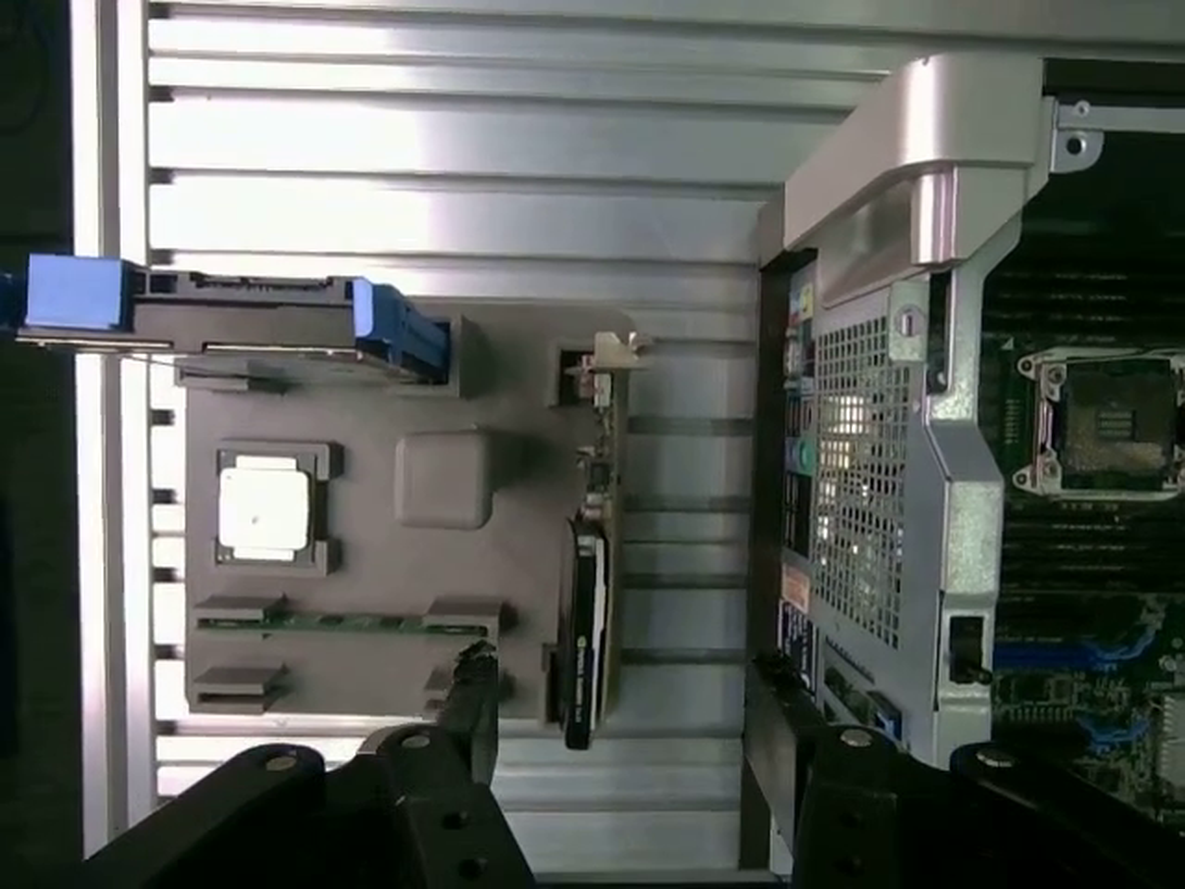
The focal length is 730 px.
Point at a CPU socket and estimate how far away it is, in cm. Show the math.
Location: (1104, 402)
Edges: (1098, 349), (1098, 497)
Span in the image = 497 - 349 = 148 px
Real span ≈ 7.3 cm
Depth = focal length * real span / span in the image = 730 * 7.3 / 148 = 36.0 cm
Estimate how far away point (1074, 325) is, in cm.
35.5
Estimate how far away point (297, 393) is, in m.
0.36
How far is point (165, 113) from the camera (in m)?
0.36
